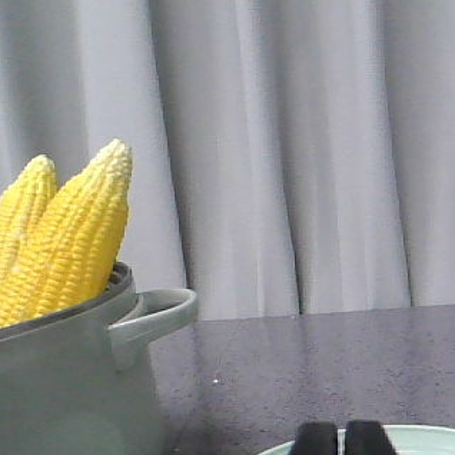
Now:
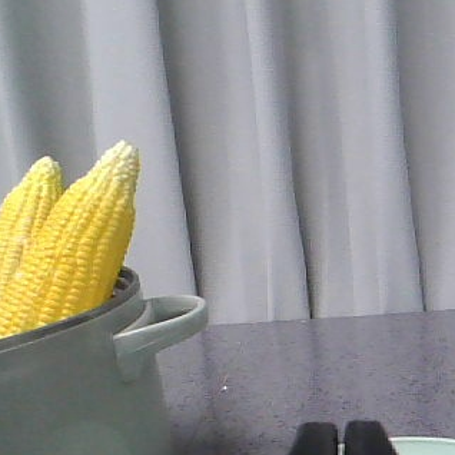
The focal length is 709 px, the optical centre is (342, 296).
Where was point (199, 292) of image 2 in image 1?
[190, 286]
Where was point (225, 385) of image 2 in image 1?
[216, 379]
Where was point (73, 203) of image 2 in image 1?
[69, 200]
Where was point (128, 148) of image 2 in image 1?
[121, 146]
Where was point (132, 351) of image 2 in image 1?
[125, 341]
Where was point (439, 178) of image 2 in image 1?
[426, 176]
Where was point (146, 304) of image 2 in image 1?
[139, 297]
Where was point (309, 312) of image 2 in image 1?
[299, 308]
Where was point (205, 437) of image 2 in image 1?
[196, 427]
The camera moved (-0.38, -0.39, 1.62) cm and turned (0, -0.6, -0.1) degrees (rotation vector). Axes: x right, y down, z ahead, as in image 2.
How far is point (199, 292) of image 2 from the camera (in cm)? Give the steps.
Match in image 1: (190, 286)
Lens distortion: small
Without the rotation = (190, 286) rotated by (0, 0.6, 0.1) degrees = (198, 286)
Shift in y = 286 - 292 = -6 px, too small to triangulate
Estimated depth ≈ 81.4 cm
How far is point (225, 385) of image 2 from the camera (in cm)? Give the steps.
Match in image 1: (216, 379)
Lens distortion: small
Without the rotation = (216, 379) rotated by (0, 0.6, 0.1) degrees = (224, 379)
Shift in y = 379 - 385 = -6 px, too small to triangulate
Estimated depth ≈ 62.4 cm
